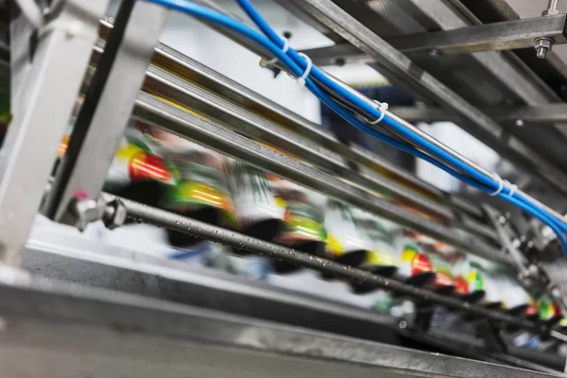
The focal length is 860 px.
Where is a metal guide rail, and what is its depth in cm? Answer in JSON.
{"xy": [289, 140], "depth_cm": 138.8}
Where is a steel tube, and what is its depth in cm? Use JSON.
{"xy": [301, 258], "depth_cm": 136.6}
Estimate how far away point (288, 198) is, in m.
1.407
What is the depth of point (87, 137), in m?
1.015
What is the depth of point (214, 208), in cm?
129.9
